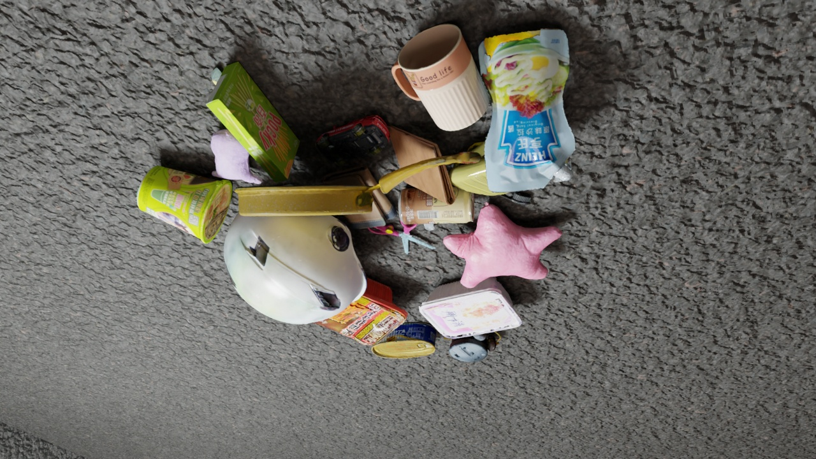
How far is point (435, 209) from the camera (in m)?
0.907
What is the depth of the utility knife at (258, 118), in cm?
87.0
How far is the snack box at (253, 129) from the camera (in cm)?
82.8
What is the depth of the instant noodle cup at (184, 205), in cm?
97.1
